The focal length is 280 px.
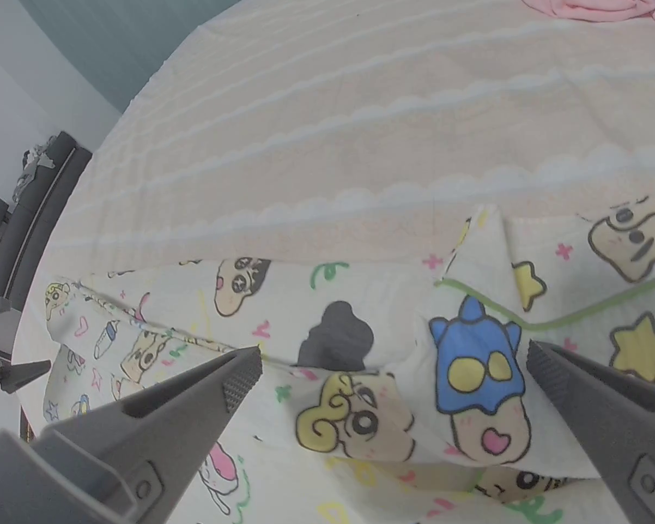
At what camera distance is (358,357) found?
0.119m

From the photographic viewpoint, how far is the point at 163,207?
28.1cm

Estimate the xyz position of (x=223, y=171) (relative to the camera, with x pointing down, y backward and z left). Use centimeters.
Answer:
(-7.9, -24.6, 9.7)

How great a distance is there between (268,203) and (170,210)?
0.140 meters

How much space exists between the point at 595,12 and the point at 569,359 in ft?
0.933

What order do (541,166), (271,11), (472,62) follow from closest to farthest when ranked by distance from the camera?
1. (541,166)
2. (472,62)
3. (271,11)

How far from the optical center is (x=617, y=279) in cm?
7.0

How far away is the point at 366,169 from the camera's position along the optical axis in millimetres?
161

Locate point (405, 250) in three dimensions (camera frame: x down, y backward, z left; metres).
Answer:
(-0.005, -0.131, -0.037)

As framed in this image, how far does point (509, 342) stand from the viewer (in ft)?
0.281

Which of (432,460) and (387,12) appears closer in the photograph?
(432,460)

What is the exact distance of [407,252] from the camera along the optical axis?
129 mm

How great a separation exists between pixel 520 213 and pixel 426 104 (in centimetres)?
10.3

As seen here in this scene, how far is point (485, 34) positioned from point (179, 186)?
12.96 inches

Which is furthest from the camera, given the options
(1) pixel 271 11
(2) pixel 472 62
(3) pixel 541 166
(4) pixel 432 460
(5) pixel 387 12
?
(1) pixel 271 11

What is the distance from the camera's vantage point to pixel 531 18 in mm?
143

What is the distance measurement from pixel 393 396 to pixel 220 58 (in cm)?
61.7

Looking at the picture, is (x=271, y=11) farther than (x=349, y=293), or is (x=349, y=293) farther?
(x=271, y=11)

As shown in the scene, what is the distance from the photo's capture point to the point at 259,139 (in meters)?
0.239

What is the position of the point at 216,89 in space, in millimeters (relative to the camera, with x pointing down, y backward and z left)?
(-248, -371, 180)

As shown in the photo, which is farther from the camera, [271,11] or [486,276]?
[271,11]

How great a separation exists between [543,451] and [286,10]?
27.47 inches

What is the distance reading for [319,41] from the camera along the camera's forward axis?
285 mm
